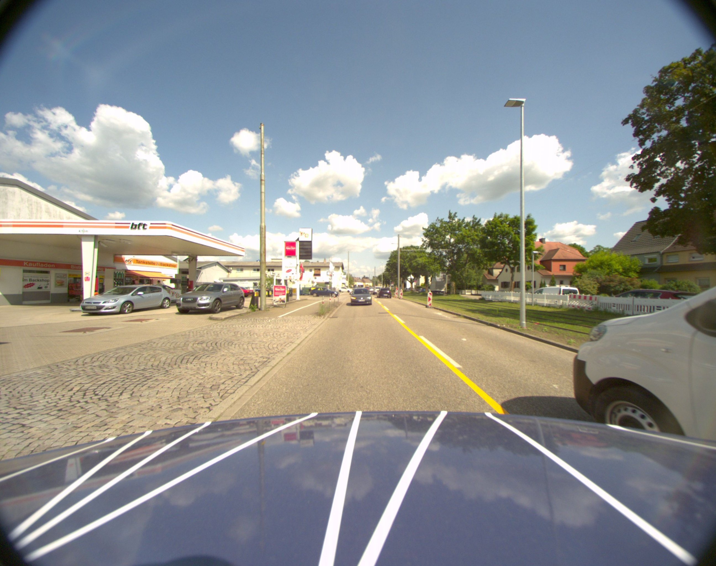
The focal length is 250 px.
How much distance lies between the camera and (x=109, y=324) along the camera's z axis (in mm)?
10405

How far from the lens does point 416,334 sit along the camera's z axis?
29.5 feet

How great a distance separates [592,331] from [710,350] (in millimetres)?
3122

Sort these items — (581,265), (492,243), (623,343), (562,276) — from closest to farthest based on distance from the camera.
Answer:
(623,343) < (492,243) < (581,265) < (562,276)

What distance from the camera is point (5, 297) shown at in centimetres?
1601

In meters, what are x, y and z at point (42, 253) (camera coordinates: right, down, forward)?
(-22.51, -2.27, 17.88)

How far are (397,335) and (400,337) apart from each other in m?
0.31

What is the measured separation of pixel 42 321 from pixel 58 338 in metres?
6.17

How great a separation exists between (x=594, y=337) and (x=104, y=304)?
21.1 metres

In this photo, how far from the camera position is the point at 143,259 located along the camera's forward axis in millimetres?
26155

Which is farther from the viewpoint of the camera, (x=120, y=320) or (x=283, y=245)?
(x=283, y=245)

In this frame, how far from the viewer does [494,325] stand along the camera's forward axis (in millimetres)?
11466

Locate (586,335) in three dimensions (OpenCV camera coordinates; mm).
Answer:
(8627, 1877, 9569)

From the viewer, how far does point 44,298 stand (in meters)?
18.2

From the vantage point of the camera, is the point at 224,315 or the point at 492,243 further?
the point at 492,243

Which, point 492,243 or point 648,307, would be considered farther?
point 492,243

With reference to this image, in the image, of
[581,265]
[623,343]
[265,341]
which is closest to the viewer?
[265,341]

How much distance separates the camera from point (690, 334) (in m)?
9.88

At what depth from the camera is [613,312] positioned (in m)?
14.6

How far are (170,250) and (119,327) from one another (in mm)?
12125

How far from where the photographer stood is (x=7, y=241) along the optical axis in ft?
52.1

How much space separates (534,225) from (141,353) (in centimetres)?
3053

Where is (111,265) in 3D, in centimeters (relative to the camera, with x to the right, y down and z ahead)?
(-2247, -184, 2277)
